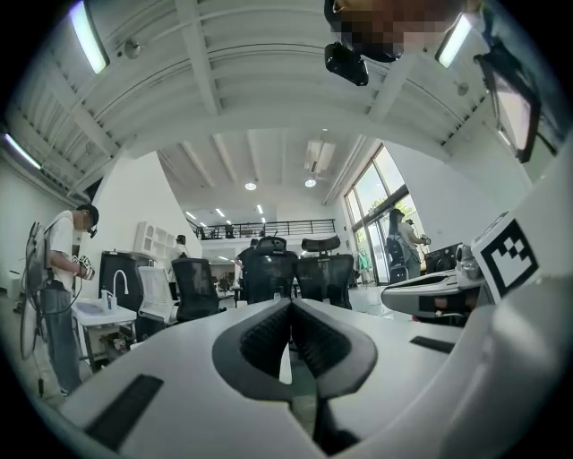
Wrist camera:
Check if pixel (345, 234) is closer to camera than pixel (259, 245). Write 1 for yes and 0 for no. 0
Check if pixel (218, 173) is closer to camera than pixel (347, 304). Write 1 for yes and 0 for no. 0
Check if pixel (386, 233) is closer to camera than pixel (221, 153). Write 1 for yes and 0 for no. 1
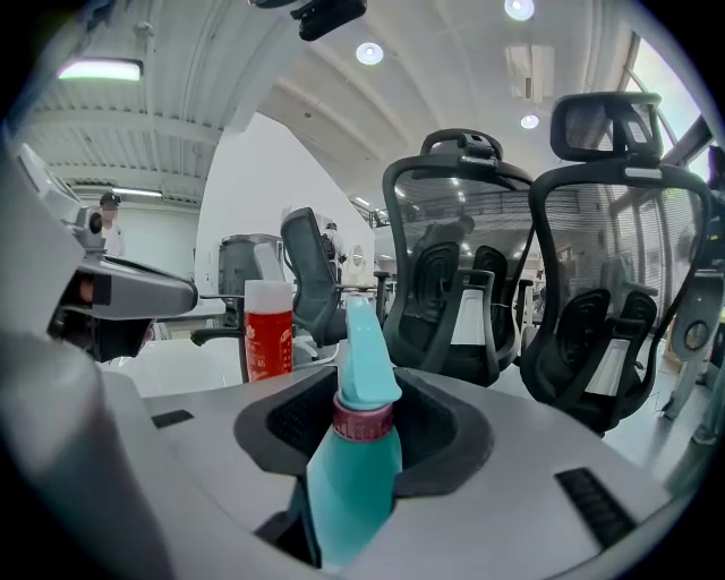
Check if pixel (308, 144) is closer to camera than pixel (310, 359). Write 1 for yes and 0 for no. 0
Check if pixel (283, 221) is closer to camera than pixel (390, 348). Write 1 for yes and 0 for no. 0
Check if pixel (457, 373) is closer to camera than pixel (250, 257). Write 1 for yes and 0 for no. 1
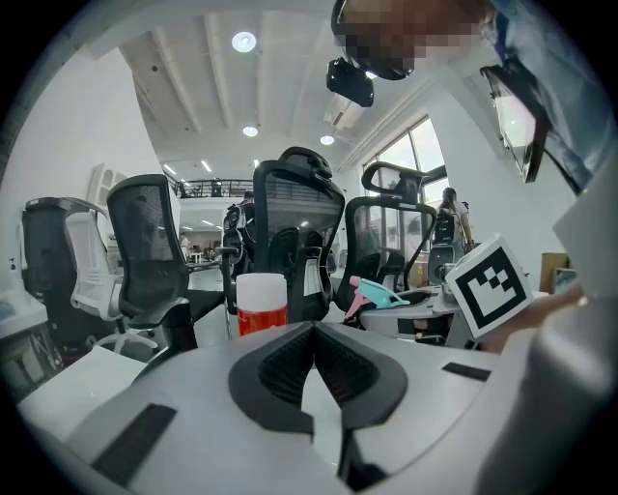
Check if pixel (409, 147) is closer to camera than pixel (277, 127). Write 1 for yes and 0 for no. 1
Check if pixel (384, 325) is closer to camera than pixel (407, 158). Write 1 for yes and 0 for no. 1
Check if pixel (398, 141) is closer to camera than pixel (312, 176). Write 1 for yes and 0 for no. 0
